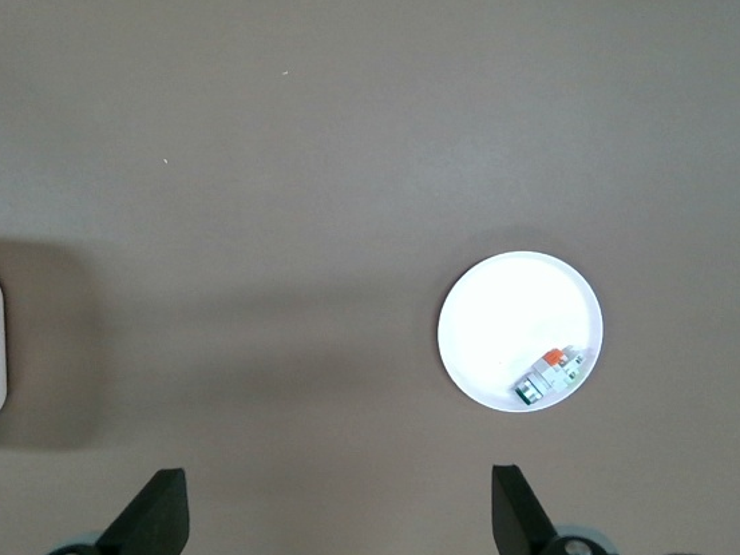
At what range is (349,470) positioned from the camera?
2.036ft

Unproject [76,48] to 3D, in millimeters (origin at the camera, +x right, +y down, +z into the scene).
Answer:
(-326, -255, 579)

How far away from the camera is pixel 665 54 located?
560mm

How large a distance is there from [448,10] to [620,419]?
50.5 cm

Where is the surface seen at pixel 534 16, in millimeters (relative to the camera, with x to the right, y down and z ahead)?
(178, -282, 560)

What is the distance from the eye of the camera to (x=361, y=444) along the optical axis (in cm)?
61.6

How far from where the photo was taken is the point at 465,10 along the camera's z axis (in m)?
0.56

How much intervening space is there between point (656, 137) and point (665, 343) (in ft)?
0.77

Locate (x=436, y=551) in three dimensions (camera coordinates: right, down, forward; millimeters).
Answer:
(82, 339, 628)

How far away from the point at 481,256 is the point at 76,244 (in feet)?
1.53

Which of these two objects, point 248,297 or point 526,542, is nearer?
point 526,542

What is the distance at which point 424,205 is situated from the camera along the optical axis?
0.58m

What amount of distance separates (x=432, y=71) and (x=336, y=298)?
27.4 centimetres

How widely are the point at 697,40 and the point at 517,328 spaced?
0.37 metres

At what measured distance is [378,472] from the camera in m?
0.62

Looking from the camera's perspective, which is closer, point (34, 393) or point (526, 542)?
point (526, 542)

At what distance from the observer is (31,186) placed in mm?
596

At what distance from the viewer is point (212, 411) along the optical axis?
618mm

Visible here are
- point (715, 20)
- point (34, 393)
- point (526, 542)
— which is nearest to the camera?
point (526, 542)

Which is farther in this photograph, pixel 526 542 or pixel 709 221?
pixel 709 221

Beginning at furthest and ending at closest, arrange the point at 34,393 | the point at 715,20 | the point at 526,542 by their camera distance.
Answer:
the point at 34,393 > the point at 715,20 > the point at 526,542

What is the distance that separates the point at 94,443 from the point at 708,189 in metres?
0.78

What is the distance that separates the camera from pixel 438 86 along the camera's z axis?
571 mm
